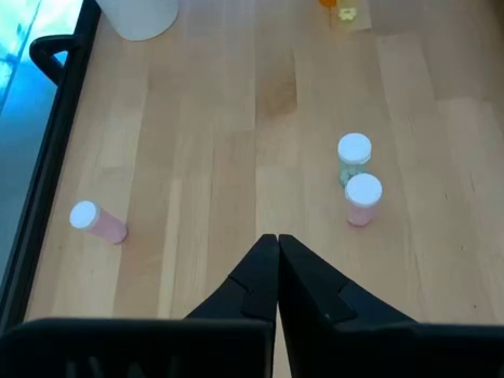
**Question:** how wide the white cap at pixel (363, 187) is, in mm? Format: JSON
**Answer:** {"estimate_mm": 27}

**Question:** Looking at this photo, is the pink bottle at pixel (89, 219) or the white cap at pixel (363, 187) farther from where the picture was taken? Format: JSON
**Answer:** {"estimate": "pink bottle"}

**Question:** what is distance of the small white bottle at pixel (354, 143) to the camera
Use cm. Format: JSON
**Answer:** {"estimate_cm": 28.6}

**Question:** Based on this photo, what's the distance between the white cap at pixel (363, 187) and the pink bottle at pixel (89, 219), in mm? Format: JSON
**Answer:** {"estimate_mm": 237}

